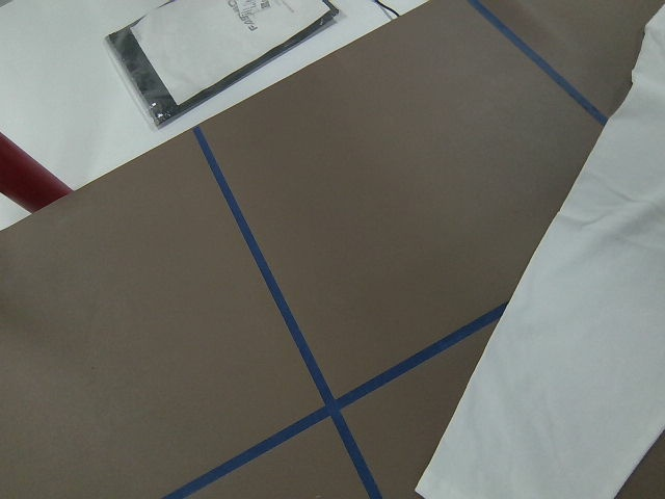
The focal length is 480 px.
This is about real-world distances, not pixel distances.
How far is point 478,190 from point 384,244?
117mm

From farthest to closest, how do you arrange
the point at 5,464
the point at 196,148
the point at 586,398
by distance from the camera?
the point at 196,148, the point at 5,464, the point at 586,398

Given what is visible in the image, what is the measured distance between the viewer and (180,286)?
0.53 m

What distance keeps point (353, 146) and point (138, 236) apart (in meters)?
0.28

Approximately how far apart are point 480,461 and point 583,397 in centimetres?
10.5

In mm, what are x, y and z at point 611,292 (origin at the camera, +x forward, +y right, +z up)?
(449, 259, -37)

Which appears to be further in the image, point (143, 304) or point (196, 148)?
point (196, 148)

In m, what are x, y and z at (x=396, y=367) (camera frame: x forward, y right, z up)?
(0.456, 0.060, -0.109)

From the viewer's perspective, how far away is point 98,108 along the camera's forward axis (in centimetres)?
82.7

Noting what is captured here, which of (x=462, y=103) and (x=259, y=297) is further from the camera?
(x=462, y=103)

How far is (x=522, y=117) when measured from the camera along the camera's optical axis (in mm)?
547

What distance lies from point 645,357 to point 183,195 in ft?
1.67

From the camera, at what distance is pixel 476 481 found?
1.329 feet

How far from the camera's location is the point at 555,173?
0.51 metres

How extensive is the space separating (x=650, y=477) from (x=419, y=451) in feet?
0.60

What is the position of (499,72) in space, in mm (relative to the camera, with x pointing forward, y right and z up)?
(580, 200, 216)

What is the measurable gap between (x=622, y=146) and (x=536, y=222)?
0.13 metres

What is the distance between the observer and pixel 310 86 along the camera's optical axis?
0.62 meters

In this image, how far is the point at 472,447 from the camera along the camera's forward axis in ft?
1.37

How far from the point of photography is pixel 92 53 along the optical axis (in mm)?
892

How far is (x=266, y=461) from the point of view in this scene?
1.449 feet

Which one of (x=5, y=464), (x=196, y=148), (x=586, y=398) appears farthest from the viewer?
(x=196, y=148)

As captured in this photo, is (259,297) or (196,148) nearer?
(259,297)
